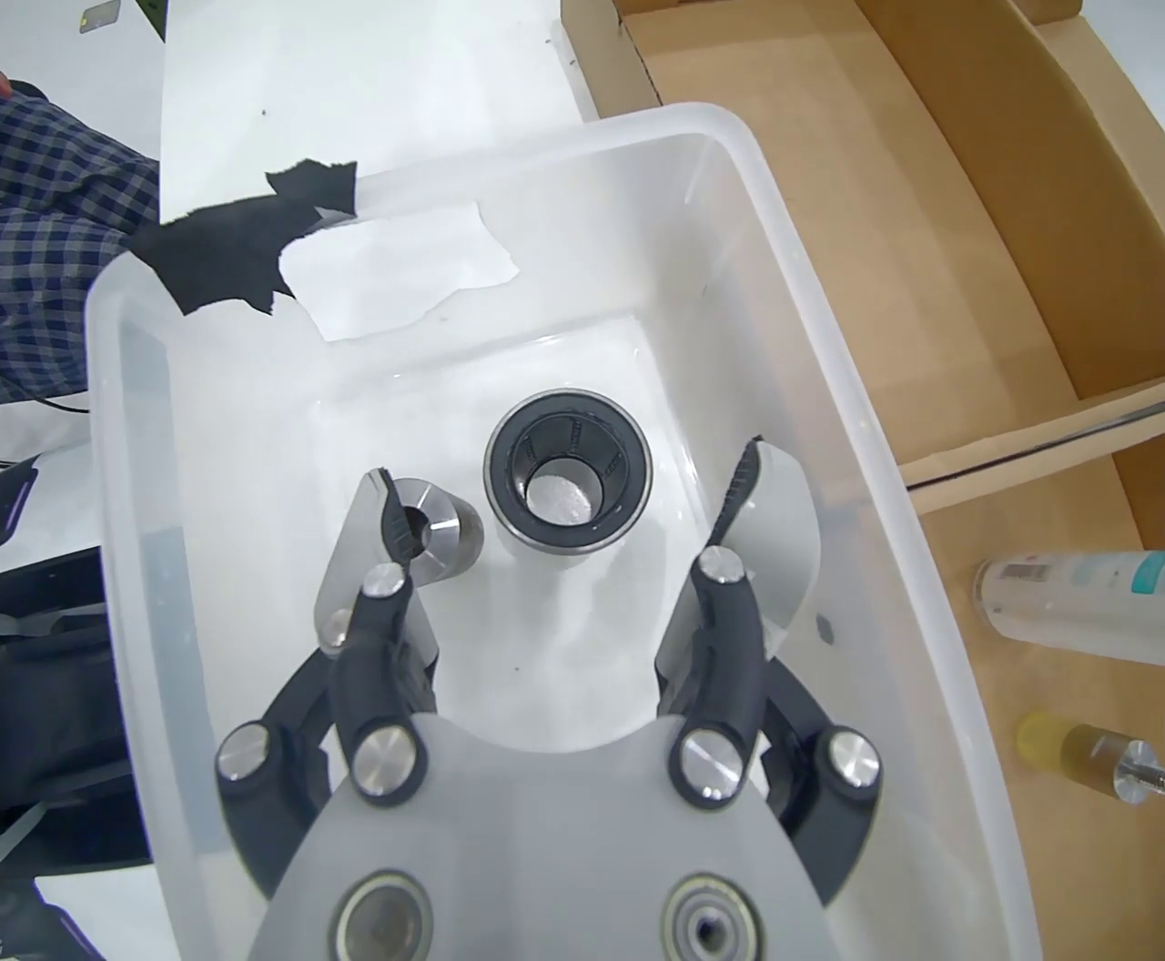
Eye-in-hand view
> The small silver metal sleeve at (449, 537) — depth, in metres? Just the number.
0.146
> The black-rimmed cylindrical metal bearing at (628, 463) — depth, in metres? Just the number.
0.132
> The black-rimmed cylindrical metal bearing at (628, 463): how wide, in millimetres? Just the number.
51
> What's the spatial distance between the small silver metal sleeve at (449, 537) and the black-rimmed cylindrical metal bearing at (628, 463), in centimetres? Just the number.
6.5
